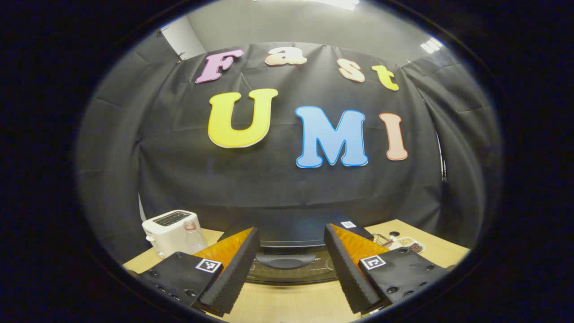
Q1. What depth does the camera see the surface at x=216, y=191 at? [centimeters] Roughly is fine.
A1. 59 cm.

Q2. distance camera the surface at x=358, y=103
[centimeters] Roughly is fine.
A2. 66 cm.

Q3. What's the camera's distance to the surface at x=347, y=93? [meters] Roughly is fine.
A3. 0.67 m.

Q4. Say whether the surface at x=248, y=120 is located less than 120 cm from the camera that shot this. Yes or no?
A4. Yes.

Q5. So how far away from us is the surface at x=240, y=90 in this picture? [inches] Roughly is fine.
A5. 26 in.

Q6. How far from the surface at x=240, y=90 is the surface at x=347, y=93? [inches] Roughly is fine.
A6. 24 in.

